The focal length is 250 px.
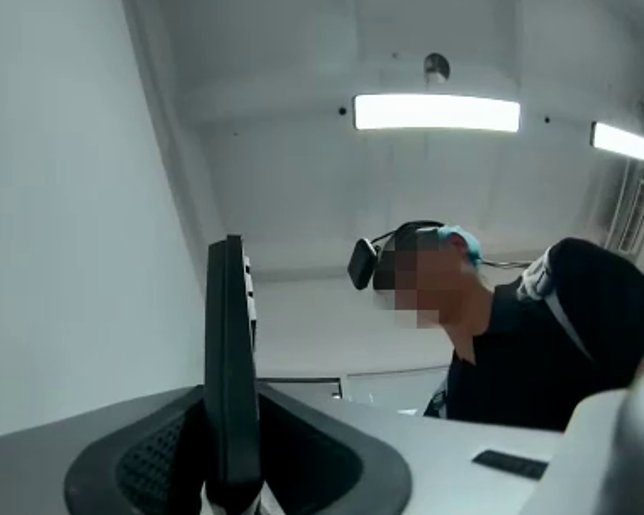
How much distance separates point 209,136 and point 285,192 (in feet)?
2.76

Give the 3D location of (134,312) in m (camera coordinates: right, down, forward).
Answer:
(-0.735, 0.228, 0.823)

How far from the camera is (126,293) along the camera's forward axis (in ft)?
2.56

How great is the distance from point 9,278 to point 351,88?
230.0cm

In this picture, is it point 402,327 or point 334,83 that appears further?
point 402,327

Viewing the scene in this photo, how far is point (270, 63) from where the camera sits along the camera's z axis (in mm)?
1680

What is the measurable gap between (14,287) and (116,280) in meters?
0.42

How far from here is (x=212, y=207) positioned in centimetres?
219.9

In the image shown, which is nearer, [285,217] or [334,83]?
[334,83]

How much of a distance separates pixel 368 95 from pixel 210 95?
118.2 centimetres

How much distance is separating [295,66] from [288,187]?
1002 mm

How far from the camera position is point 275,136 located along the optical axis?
202.6 cm

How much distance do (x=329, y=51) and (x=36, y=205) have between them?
2.11 metres

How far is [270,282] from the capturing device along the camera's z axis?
2.81 meters

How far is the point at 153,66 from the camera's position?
4.132 ft

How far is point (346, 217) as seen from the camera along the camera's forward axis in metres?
2.53

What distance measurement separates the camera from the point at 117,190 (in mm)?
764

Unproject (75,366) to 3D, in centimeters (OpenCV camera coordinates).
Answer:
(-68.9, 33.4, 47.6)

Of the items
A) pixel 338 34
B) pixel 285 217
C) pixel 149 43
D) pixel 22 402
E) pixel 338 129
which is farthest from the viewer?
pixel 285 217

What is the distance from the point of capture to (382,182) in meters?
2.39

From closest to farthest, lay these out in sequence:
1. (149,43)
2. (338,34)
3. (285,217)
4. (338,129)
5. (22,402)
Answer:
(22,402)
(149,43)
(338,34)
(338,129)
(285,217)

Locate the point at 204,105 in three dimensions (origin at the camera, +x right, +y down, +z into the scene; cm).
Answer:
(-85.0, -123.1, 170.6)

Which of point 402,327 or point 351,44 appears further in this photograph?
point 402,327
